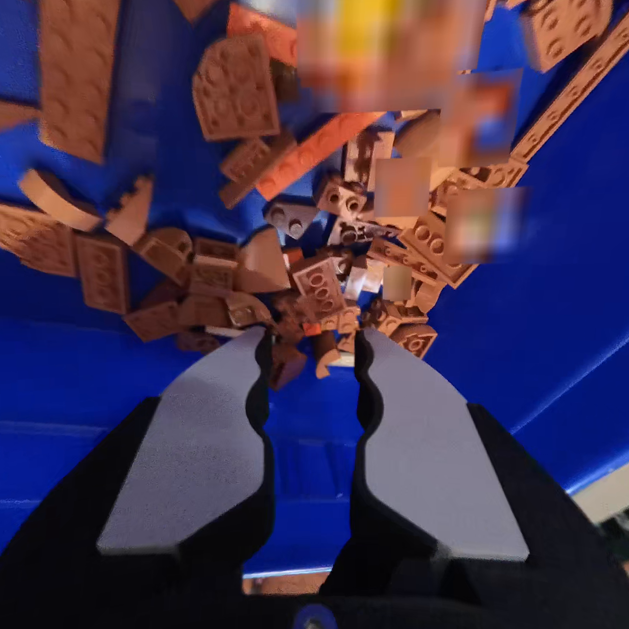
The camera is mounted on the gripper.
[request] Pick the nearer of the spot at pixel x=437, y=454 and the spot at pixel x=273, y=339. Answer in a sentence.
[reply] The spot at pixel x=437, y=454 sits closer.
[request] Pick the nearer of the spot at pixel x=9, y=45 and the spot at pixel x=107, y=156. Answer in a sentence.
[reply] The spot at pixel x=9, y=45 sits closer.
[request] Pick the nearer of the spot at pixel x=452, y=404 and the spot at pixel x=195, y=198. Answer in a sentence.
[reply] The spot at pixel x=452, y=404 sits closer.
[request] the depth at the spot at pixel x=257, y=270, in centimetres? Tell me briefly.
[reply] 15.9 centimeters or so.
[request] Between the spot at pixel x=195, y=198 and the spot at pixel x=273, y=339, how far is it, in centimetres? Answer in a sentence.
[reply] That's roughly 7.0 centimeters.
